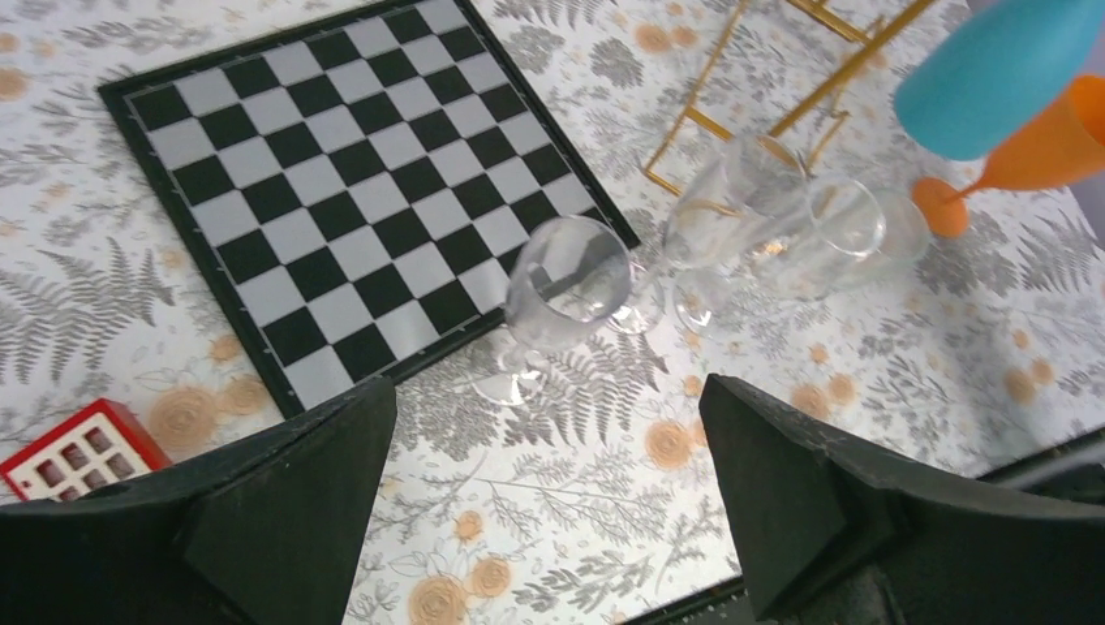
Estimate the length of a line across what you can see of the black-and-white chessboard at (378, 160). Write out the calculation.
True span: about 31.3 cm
Edge pixels: (198, 265), (521, 78)
Apparent span = sqrt((521 - 198)^2 + (265 - 78)^2) = 373 px
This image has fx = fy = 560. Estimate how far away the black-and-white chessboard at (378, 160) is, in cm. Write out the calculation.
Distance from the camera = focal length * true span / apparent span = 560 * 31.3 / 373 = 47.0 cm
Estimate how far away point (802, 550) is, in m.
0.091
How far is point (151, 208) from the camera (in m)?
0.426
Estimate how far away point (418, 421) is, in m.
0.426
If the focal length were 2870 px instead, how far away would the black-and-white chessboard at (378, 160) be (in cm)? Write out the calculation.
Distance from the camera = focal length * true span / apparent span = 2870 * 31.3 / 373 = 240.8 cm
